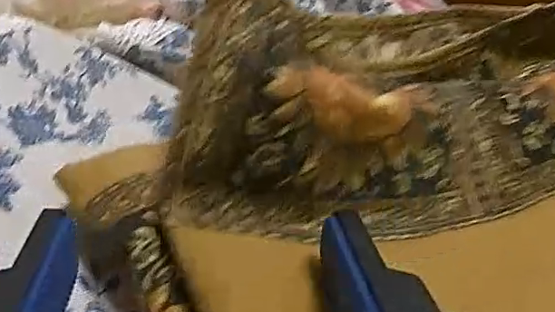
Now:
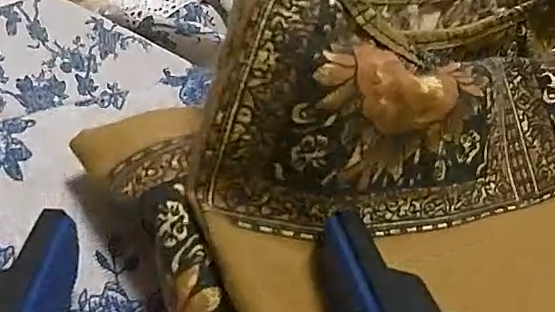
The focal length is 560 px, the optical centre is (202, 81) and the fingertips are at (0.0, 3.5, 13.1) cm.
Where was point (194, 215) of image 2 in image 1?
[163, 237]
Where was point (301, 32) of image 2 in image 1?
[252, 52]
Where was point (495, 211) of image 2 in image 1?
[457, 225]
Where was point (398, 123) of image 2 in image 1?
[352, 135]
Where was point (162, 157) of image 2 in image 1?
[135, 188]
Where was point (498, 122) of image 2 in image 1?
[458, 141]
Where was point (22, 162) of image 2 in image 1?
[11, 195]
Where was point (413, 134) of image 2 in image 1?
[369, 146]
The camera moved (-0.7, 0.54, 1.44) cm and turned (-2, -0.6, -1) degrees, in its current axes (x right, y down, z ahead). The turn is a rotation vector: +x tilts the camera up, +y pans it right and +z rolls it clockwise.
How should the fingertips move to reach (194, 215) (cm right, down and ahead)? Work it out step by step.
Same point in image 1: (163, 237)
Lens distortion: small
Corrected for the turn = (163, 237) rotated by (2, 0.6, 1) degrees = (167, 215)
Parallax in x = 167 − 194 = -27 px
Pixels from centre = 167 − 202 = -35 px
Depth = (focal length × move right − pixels from centre × move ahead) ÷ parallax = (560 × (-0.7) − (-35) × 1.44) ÷ (-27) = (-392 − (-50.4)) ÷ (-27) = -341.6 ÷ (-27) = 12.7 cm
Right of the camera = (x − centre x) × depth ÷ focal length = (194 − 202) × 12.7 ÷ 560 = -0.2 cm
Down from the camera = (y − centre y) × depth ÷ focal length = (215 − 81) × 12.7 ÷ 560 = 3.0 cm
From the fingertips = (right, down, depth) − fingertips = (-0.2, 3.0, 12.7) − (0.0, 3.5, 13.1) = (-0.2, -0.5, -0.4) cm
If I closed now, would that point be between the fingertips? yes
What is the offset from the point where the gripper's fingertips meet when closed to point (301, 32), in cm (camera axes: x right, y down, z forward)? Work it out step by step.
Same point in image 1: (252, 52)
Lens distortion: small
Corrected for the turn = (252, 52) rotated by (2, 0.6, 1) degrees = (259, 33)
Parallax in x = 259 − 301 = -42 px
Pixels from centre = 259 − 202 = 57 px
Depth = (focal length × move right − pixels from centre × move ahead) ÷ parallax = (560 × (-0.7) − 57 × 1.44) ÷ (-42) = (-392 − 82.08) ÷ (-42) = -474.08 ÷ (-42) = 11.3 cm
Right of the camera = (x − centre x) × depth ÷ focal length = (301 − 202) × 11.3 ÷ 560 = 2.0 cm
Down from the camera = (y − centre y) × depth ÷ focal length = (32 − 81) × 11.3 ÷ 560 = -1.0 cm
From the fingertips = (right, down, depth) − fingertips = (2.0, -1.0, 11.3) − (0.0, 3.5, 13.1) = (2.0, -4.5, -1.8) cm
If I closed now, would that point be between the fingertips? no
